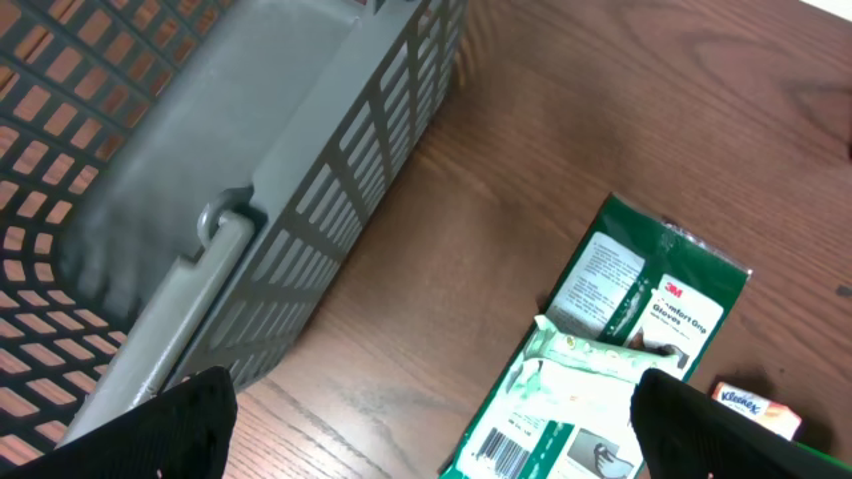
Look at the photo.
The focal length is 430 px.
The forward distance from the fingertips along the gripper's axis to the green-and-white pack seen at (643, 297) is 25 centimeters.
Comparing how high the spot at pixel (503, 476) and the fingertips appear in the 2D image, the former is lower.
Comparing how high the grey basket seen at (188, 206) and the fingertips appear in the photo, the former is higher.
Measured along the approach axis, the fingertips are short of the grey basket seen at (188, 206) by 30 centimeters.
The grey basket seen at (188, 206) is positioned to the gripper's left.
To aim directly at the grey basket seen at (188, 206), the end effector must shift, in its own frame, down.
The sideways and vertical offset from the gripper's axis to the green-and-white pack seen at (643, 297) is 19 centimeters right and 14 centimeters down.
